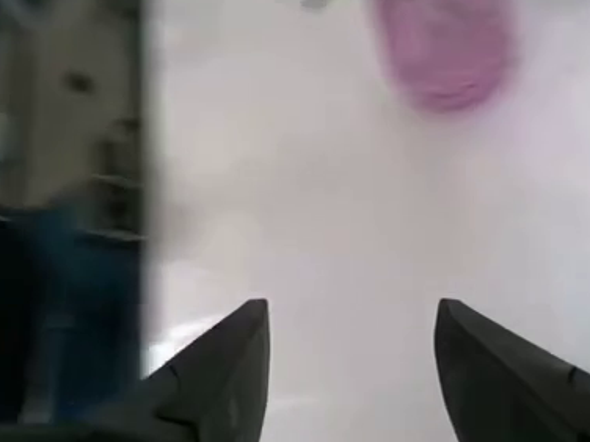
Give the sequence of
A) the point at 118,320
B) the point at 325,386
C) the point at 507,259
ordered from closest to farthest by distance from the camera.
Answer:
the point at 507,259, the point at 325,386, the point at 118,320

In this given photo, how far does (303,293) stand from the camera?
310 millimetres

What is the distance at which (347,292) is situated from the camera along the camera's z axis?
29.4cm

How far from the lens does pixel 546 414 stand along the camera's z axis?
0.062 meters

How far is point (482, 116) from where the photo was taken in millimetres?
278

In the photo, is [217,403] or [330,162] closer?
[217,403]

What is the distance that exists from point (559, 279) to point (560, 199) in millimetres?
40

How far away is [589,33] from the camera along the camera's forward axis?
0.259 meters

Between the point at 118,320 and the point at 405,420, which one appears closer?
the point at 405,420

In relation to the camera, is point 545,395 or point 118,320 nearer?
point 545,395

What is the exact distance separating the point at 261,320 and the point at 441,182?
21.2 cm

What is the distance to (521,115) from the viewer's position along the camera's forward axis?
0.267 meters

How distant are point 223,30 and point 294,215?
17.9cm

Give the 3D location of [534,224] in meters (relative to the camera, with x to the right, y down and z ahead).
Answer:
(0.119, 0.002, 0.249)

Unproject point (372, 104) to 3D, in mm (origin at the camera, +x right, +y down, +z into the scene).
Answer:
(49, -73, 318)

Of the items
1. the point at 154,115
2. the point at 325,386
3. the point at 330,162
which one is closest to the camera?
the point at 325,386

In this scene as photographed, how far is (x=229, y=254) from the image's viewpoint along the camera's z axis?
1.144 feet

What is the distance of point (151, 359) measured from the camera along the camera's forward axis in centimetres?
35.9

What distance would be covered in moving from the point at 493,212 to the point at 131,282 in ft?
0.851

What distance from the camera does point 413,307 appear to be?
27.1 cm

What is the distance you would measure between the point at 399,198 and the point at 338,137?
2.45 inches

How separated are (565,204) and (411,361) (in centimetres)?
11.0

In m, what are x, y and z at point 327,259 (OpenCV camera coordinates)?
(0.020, 0.024, 0.307)
